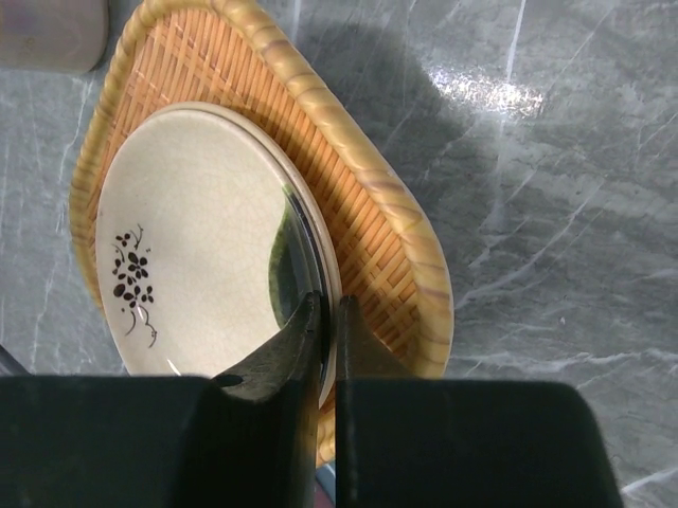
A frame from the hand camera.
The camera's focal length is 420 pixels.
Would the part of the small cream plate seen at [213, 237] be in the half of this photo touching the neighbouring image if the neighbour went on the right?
No

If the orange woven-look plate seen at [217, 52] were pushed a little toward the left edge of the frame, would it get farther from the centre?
Yes

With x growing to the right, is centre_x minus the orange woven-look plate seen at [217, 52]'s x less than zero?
No

